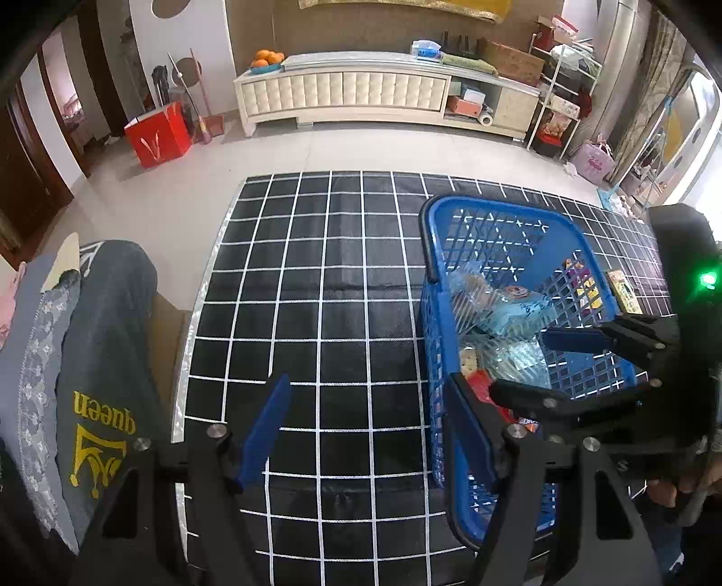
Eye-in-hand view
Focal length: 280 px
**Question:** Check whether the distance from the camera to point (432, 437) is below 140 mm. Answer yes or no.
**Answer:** no

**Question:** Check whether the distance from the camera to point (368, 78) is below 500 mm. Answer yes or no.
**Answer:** no

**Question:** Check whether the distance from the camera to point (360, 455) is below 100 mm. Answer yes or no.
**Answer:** no

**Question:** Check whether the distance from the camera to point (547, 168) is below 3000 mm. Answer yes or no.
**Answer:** yes

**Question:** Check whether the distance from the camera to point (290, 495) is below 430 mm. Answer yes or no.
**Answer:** yes

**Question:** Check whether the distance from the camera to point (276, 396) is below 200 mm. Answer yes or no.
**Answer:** yes

